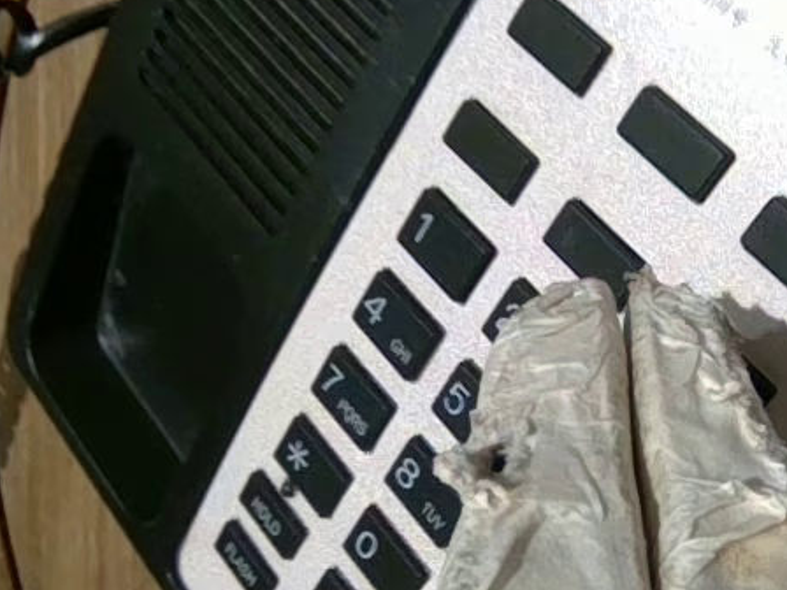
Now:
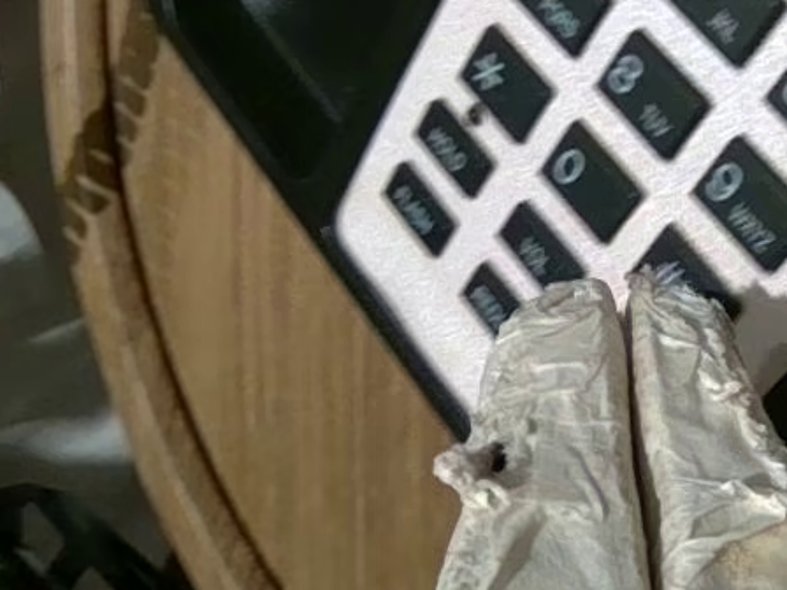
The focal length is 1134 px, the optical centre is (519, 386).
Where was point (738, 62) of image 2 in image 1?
hidden
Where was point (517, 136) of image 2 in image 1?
[320, 519]
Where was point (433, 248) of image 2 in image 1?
out of view
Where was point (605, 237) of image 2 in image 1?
out of view
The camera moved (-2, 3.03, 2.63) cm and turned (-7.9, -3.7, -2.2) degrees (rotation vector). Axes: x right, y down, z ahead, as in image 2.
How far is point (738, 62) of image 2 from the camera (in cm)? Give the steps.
Match in image 1: hidden, so can't triangulate
Depth ≈ 13.5 cm
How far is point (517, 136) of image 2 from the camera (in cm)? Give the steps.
Match in image 1: (320, 519)
Lens distortion: small
With the camera's turn undone = (320, 519) rotated by (7.9, 3.7, 2.2) degrees = (394, 355)
Disparity in y = 355 − 136 = 219 px
Pixels from centre = 355 − 386 = -31 px
Depth = (focal length × move down − pixels from centre × move ahead) / disparity = (1134 × 3.03 − (-31) × 2.63) / 219 = (3436.02 − (-81.53)) / 219 = 3517.55 / 219 = 16.1 cm
